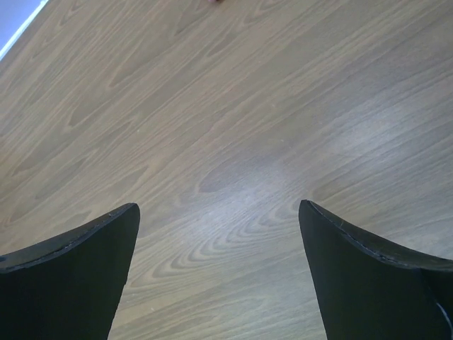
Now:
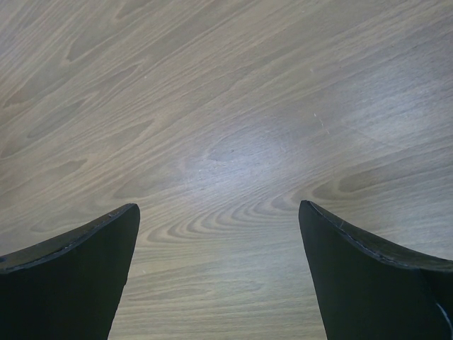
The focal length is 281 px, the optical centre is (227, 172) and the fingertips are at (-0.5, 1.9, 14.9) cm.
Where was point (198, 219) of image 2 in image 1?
[197, 248]
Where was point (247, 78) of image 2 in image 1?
[223, 119]
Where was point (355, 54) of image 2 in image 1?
[305, 88]
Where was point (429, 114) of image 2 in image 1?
[371, 126]
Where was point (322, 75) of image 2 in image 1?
[282, 108]
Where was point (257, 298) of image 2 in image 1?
[260, 314]
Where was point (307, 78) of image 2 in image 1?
[271, 112]
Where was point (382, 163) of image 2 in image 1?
[344, 172]
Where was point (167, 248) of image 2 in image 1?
[172, 281]
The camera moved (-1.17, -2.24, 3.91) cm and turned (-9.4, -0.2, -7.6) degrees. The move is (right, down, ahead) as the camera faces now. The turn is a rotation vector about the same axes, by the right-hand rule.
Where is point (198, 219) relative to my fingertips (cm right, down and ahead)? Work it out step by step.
Match in image 1: (197, 248)
Lens distortion: small
Without the rotation = (197, 248) rotated by (9.4, 0.2, 7.6) degrees = (192, 196)
Parallax in y = 196 − 219 = -23 px
Pixels from centre = 196 − 172 = 24 px
Depth = (focal length × move down − pixels from centre × move ahead) / parallax = (281 × (-2.24) − 24 × 3.91) / (-23) = (-629.44 − 93.84) / (-23) = -723.28 / (-23) = 31.4 cm
Right of the camera = (x − centre x) × depth / focal length = (198 − 227) × 31.4 / 281 = -3.2 cm
Down from the camera = (y − centre y) × depth / focal length = (219 − 172) × 31.4 / 281 = 5.3 cm
Offset = (right, down, depth) − fingertips = (-3.2, 5.3, 31.4) − (-0.5, 1.9, 14.9) = (-2.7, 3.4, 16.5) cm
Would the fingertips close on that exact spot? no
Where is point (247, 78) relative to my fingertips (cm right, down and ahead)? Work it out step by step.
Match in image 1: (223, 119)
Lens distortion: small
Without the rotation = (223, 119) rotated by (9.4, 0.2, 7.6) degrees = (234, 69)
Parallax in x = 234 − 247 = -13 px
Pixels from centre = 234 − 227 = 7 px
Depth = (focal length × move right − pixels from centre × move ahead) / parallax = (281 × (-1.17) − 7 × 3.91) / (-13) = (-328.77 − 27.37) / (-13) = -356.14 / (-13) = 27.4 cm
Right of the camera = (x − centre x) × depth / focal length = (247 − 227) × 27.4 / 281 = 2.0 cm
Down from the camera = (y − centre y) × depth / focal length = (78 − 172) × 27.4 / 281 = -9.2 cm
Offset = (right, down, depth) − fingertips = (2.0, -9.2, 27.4) − (-0.5, 1.9, 14.9) = (2.5, -11.1, 12.5) cm
Would the fingertips close on that exact spot? no
